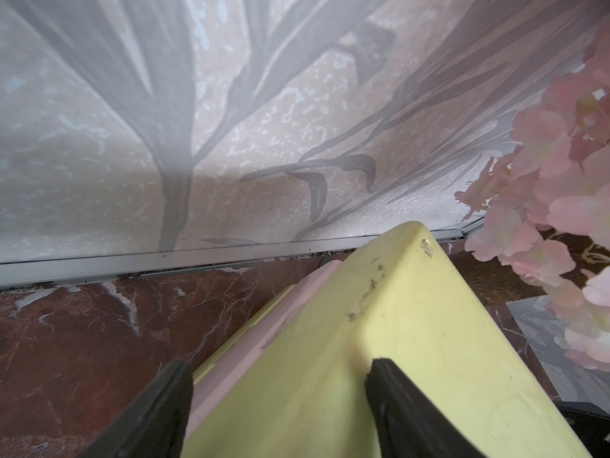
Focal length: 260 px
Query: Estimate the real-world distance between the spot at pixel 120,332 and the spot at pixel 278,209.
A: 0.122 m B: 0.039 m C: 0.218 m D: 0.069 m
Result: C
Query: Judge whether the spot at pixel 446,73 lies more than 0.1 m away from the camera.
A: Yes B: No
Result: A
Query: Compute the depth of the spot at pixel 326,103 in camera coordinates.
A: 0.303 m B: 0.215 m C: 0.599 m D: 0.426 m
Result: B
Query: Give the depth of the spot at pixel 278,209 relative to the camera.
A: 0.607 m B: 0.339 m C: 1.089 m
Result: B
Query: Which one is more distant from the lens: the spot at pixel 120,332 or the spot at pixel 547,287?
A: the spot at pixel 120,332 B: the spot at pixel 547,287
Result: A
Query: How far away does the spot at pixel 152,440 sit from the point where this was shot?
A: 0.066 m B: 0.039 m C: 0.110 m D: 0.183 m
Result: A
